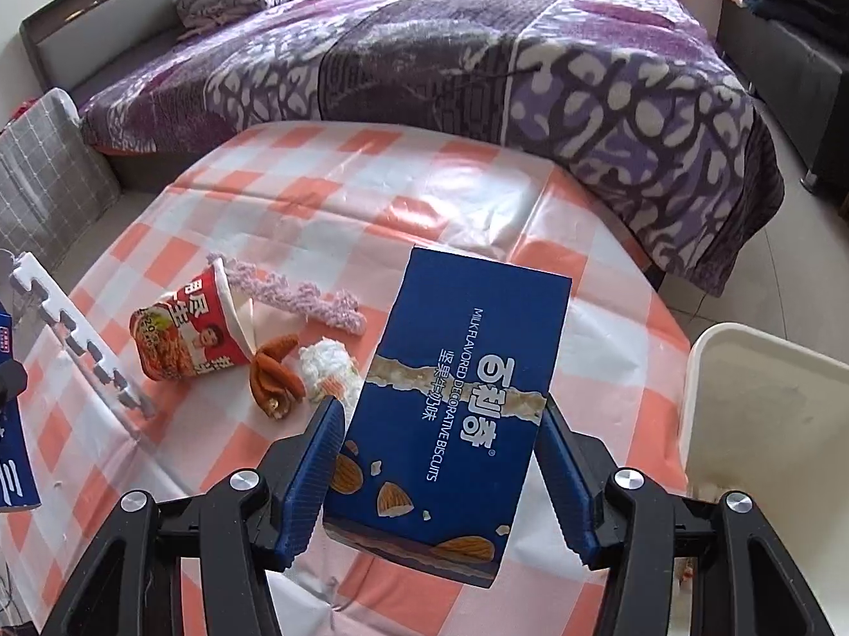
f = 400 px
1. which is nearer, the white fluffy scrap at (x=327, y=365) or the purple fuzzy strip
the white fluffy scrap
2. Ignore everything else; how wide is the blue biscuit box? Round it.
5 cm
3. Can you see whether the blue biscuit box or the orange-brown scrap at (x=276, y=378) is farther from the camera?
the orange-brown scrap
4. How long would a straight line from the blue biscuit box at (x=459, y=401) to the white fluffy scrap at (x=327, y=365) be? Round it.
12 cm
